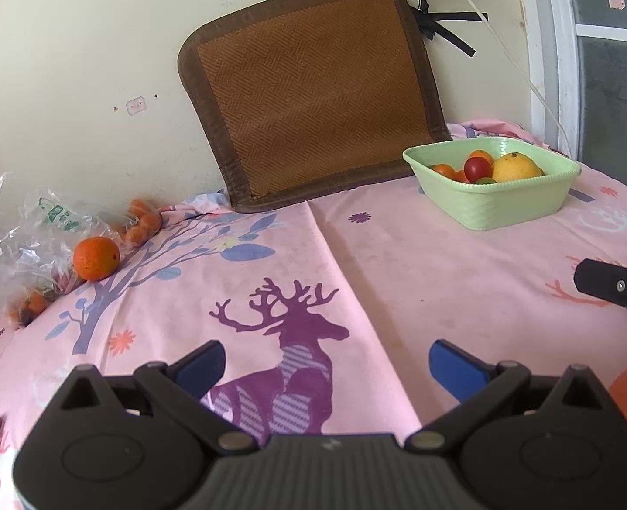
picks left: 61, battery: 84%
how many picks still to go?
61 picks

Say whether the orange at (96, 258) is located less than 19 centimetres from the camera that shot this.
No.

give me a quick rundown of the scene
A pink printed cloth with a purple deer and a tree covers the surface in front of the gripper. A green basket of fruit sits at the back right, and a loose orange is on the left by clear bags holding more orange fruit. A brown panel with a dark border leans against the pale wall.

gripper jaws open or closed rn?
open

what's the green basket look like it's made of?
plastic

